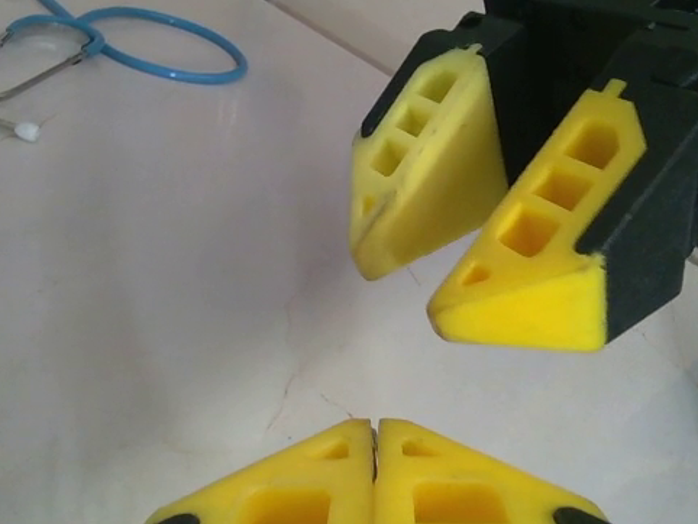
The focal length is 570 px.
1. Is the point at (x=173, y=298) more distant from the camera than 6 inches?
Yes
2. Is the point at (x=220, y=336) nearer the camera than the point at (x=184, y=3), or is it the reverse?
The point at (x=220, y=336)
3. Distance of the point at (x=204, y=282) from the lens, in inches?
~13 inches
